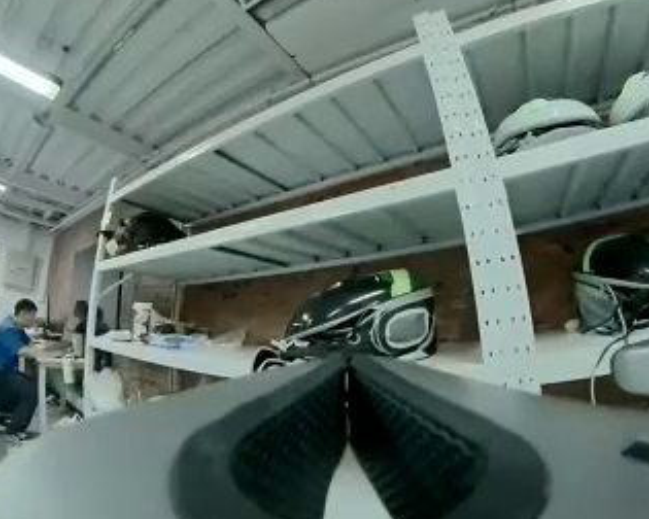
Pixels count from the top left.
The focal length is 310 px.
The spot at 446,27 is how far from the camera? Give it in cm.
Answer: 70
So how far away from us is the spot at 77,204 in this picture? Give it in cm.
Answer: 400
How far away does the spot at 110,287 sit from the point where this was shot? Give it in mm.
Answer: 1716
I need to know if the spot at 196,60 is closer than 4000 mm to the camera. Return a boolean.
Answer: True
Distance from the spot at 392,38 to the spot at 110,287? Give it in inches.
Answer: 86
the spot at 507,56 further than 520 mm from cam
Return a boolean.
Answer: True
